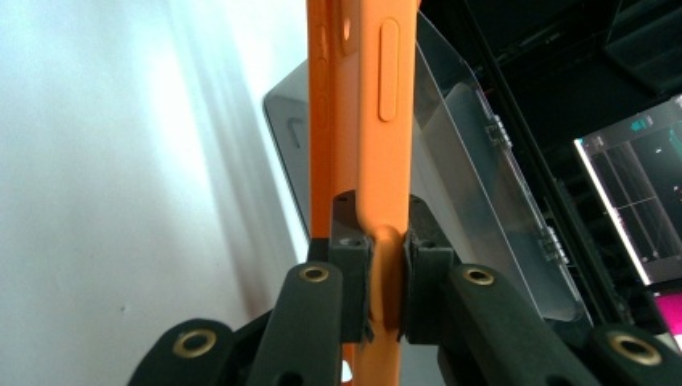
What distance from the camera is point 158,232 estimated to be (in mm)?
133

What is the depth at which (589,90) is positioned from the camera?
1432 mm

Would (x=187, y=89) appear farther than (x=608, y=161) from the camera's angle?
No

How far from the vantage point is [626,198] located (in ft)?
4.463

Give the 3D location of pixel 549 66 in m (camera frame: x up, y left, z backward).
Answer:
(0.578, -0.956, -1.591)

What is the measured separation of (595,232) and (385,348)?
1728 millimetres

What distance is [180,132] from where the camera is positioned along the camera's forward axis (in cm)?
16.0

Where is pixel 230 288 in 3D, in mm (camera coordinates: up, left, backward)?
(-41, 47, -148)

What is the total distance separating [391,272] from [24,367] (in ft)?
0.324

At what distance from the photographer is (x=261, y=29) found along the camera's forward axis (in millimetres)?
250

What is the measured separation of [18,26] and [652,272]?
1.874 meters

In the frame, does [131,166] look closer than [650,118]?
Yes

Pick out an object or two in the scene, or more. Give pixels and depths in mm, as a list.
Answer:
- case [378, 121]: 72 mm

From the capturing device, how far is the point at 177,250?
0.136 metres

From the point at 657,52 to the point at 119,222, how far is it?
7.119ft

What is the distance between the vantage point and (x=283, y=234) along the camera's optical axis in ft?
0.609

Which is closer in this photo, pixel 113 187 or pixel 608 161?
pixel 113 187

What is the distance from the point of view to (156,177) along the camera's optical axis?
14.2 cm
